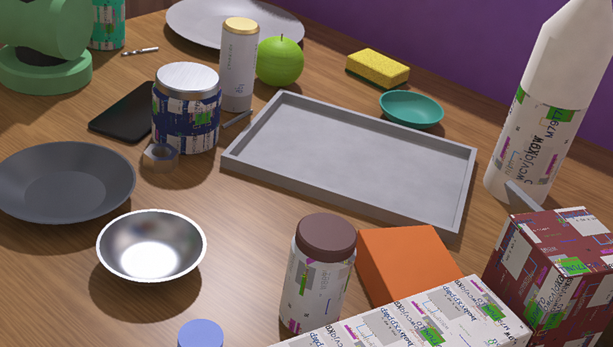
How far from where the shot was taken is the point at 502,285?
48.9cm

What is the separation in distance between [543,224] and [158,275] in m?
0.381

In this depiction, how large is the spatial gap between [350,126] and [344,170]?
11.9cm

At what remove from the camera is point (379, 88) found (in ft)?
3.552

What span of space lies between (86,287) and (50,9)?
41.6 centimetres

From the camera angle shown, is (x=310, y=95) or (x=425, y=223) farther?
(x=310, y=95)

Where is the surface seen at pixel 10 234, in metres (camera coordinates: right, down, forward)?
(-0.315, 0.065, 0.672)

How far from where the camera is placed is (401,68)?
43.04 inches

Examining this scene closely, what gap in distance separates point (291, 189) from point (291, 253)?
9.32 inches

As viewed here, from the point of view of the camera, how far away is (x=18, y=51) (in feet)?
2.944

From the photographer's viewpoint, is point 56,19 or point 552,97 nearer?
point 552,97

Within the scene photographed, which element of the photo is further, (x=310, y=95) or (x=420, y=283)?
(x=310, y=95)

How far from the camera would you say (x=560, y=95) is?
761 mm

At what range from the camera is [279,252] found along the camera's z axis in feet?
2.338

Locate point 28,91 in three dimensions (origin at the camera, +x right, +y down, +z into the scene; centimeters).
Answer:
(-39.3, -11.6, 89.3)

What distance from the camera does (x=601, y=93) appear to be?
3.296ft

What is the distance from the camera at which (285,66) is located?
3.238 ft

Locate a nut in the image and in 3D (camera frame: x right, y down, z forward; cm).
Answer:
(160, 158), at (-18.2, -1.9, 78.9)
